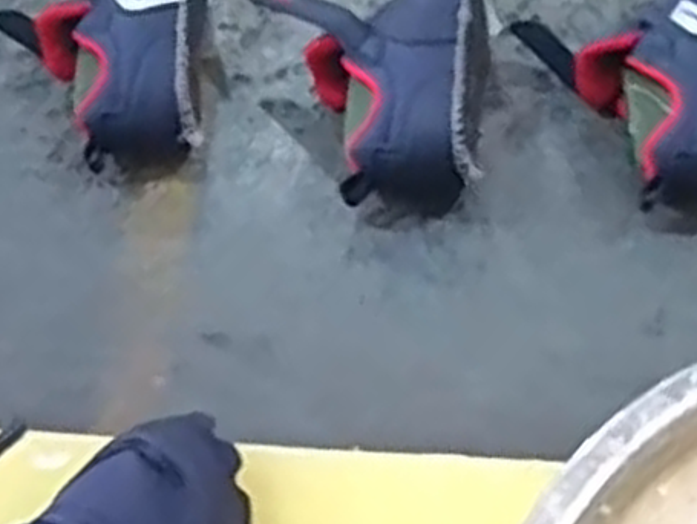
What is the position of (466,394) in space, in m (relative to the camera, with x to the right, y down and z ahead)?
(0.057, 0.065, 0.581)

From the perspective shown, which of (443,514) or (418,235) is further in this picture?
(418,235)

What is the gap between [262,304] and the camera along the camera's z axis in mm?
624

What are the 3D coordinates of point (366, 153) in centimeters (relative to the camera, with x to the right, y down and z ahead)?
(1.0, -5.9, 63.4)

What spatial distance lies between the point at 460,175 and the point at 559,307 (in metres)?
0.09

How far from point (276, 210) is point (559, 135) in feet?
0.57

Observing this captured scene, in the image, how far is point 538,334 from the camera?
0.60m

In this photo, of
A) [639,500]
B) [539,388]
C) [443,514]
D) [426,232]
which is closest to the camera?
[639,500]

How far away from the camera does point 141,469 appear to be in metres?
0.47

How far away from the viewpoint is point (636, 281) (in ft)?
2.03

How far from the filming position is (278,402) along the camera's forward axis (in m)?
0.59

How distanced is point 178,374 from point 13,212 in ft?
0.51

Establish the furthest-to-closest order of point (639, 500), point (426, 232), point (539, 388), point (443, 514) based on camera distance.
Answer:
point (426, 232), point (539, 388), point (443, 514), point (639, 500)

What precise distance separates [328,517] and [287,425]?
0.315 ft

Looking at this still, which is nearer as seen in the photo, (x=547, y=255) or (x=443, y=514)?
(x=443, y=514)

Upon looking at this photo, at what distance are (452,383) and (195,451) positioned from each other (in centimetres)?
15.0

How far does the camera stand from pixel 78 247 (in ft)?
2.14

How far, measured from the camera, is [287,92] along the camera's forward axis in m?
0.72

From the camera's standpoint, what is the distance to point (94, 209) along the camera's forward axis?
2.206ft

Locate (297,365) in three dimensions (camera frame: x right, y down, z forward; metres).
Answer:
(-0.026, 0.053, 0.601)

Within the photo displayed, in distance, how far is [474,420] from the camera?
57.3cm

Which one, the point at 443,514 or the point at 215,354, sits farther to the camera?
the point at 215,354

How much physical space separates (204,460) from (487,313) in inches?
7.41
